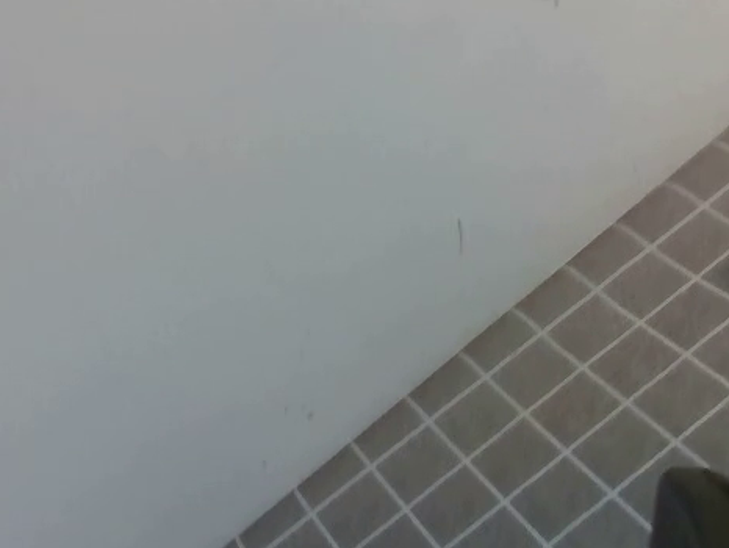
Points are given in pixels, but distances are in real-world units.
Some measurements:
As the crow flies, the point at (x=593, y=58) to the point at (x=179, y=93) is 11 in.
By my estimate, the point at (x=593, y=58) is 23 in from the camera.
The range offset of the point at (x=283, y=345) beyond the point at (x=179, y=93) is 5 in.
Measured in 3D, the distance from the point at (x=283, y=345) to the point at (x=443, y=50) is 8 in.
